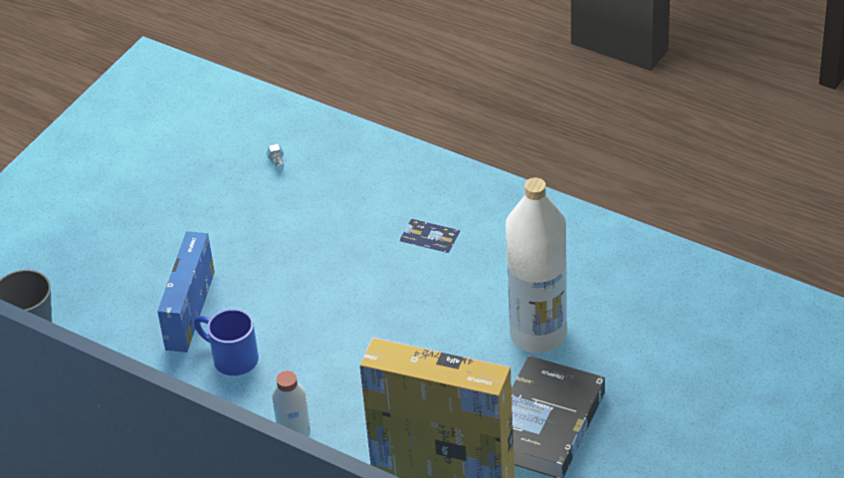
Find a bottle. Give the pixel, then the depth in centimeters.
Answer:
[536,271], 321.3 centimeters

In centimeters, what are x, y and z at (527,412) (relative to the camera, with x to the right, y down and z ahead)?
(15.5, 25.4, 321.0)

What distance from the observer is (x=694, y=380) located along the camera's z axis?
3283 mm

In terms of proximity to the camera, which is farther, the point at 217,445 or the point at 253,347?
the point at 253,347

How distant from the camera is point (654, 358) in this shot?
332.0 cm

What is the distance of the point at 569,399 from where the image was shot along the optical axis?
10.577 ft

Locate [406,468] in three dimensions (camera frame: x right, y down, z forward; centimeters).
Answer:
(-2.2, 32.2, 308.7)

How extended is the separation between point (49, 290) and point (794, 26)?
2.095 metres

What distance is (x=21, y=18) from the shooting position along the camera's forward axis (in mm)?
4991

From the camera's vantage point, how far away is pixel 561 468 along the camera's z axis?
10.320ft

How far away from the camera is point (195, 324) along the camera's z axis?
11.000ft

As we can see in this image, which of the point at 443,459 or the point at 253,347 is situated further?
the point at 253,347

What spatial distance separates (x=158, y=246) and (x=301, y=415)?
49.0 centimetres

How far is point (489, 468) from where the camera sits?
9.924ft

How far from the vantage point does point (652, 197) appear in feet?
14.669

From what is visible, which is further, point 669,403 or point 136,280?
point 136,280

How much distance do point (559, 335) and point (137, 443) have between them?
799 mm

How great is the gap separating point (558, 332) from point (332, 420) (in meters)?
0.368

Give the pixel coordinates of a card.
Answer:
(429, 235)
